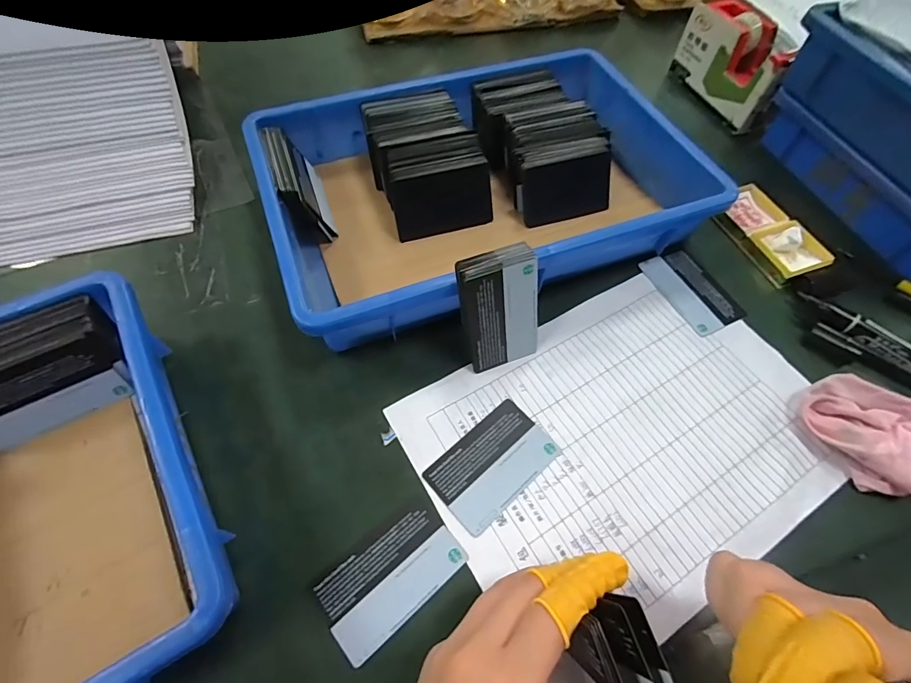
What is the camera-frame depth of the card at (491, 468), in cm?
30.4
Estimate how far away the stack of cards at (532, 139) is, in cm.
43.4
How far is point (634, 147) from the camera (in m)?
0.375
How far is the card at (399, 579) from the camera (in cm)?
26.5
